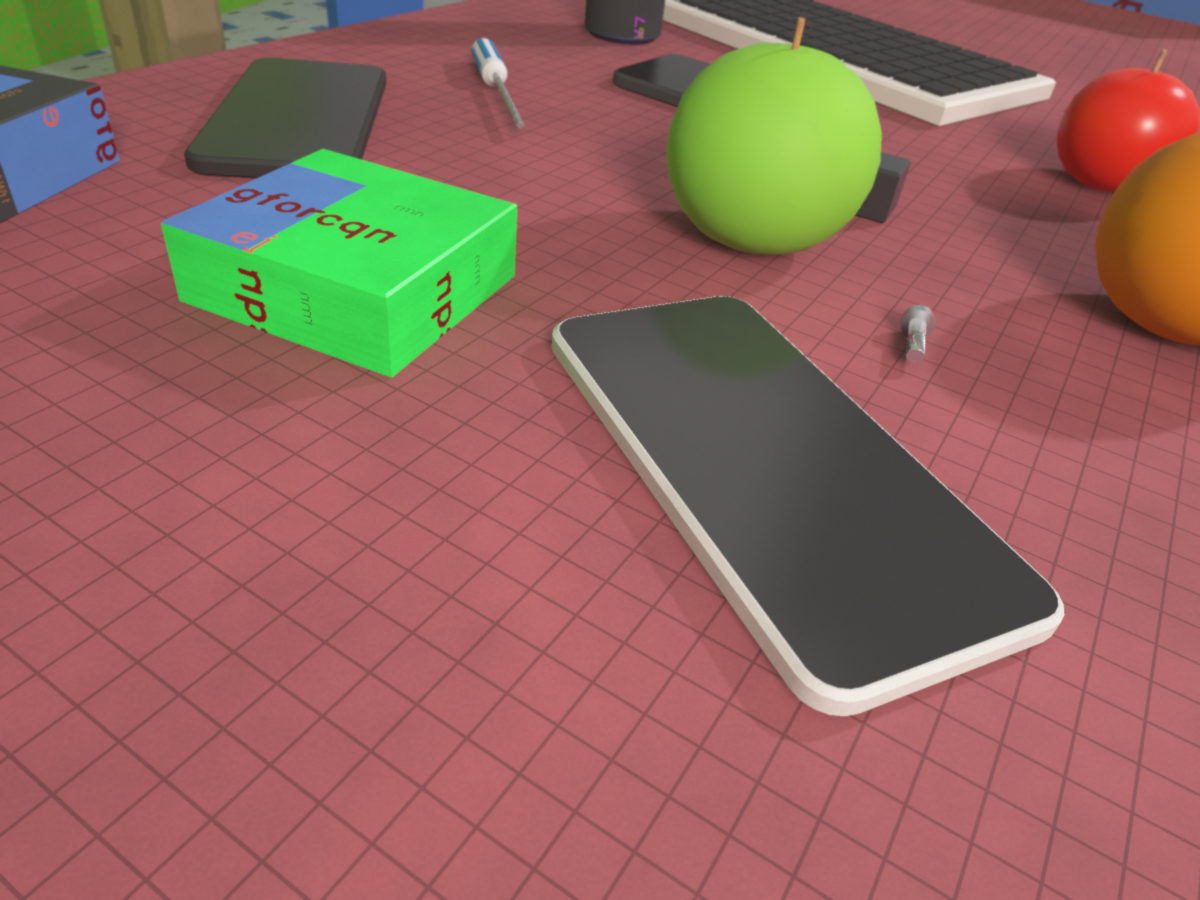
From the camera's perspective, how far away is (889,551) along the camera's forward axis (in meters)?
0.207

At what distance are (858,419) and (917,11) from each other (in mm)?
664

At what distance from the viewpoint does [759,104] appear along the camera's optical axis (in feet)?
0.964

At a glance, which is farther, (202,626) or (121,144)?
(121,144)

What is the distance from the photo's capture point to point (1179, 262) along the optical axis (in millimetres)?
287

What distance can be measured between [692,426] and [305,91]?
0.299m

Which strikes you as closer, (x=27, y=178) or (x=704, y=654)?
(x=704, y=654)

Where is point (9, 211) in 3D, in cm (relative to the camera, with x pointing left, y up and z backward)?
(21.1, 8.5, -30.6)

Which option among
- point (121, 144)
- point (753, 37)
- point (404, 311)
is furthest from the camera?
point (753, 37)

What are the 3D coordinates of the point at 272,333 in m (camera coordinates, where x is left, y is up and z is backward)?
(0.102, 0.036, -0.266)

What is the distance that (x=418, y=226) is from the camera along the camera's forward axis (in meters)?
0.272

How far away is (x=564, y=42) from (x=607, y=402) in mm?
409

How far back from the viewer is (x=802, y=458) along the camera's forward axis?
0.232 m

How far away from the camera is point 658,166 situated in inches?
16.11

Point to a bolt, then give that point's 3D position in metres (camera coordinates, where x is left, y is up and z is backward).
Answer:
(917, 331), at (-0.108, 0.040, -0.293)

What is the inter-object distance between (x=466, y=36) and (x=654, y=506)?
1.454 ft

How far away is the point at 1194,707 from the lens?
0.190 metres

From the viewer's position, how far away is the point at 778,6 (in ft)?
2.081
